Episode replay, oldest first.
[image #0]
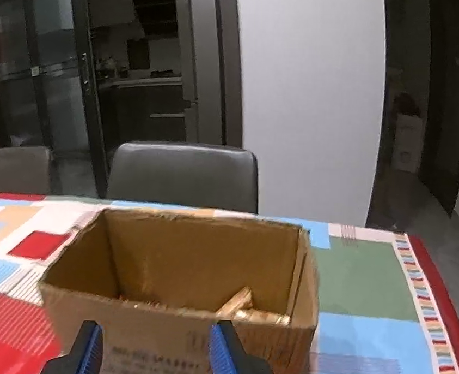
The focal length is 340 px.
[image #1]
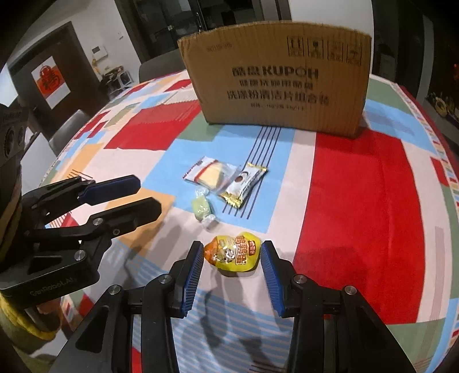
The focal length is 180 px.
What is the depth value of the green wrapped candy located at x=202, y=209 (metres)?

About 0.2 m

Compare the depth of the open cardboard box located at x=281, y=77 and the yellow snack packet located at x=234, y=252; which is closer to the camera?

The yellow snack packet

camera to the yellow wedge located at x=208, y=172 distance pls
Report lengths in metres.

About 0.2 m

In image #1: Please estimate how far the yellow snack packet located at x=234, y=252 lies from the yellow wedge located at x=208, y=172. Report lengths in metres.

About 0.1 m

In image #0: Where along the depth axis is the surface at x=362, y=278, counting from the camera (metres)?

About 0.5 m

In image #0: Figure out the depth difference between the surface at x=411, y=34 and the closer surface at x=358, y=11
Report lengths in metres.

About 1.7 m

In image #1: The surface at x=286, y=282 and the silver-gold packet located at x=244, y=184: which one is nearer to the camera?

The surface at x=286, y=282

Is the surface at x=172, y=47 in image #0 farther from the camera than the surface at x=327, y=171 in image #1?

Yes

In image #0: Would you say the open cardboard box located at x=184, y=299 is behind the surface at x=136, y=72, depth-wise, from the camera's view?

No

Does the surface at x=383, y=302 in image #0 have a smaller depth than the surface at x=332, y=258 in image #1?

No

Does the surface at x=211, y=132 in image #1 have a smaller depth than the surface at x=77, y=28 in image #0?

Yes

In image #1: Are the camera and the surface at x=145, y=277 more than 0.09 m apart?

Yes

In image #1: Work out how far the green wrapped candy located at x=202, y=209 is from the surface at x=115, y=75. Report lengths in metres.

About 2.3 m

